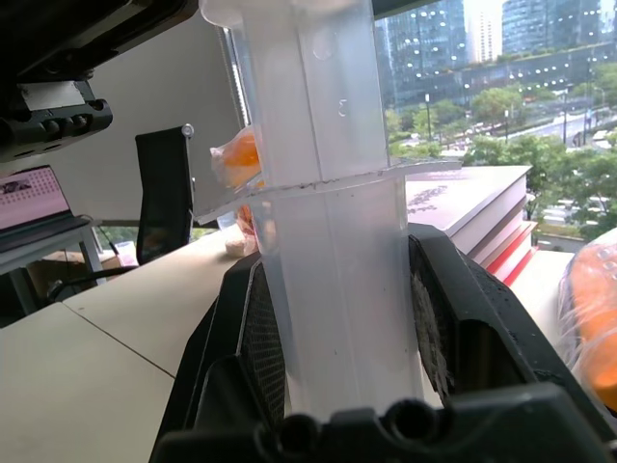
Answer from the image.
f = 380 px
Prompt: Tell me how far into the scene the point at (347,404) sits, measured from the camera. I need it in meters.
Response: 0.091

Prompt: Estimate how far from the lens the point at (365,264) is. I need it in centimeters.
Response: 8.1

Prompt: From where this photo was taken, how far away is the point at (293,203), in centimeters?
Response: 7.9

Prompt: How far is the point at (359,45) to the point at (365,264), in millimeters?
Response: 45

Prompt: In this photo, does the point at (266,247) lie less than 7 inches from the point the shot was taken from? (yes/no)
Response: yes

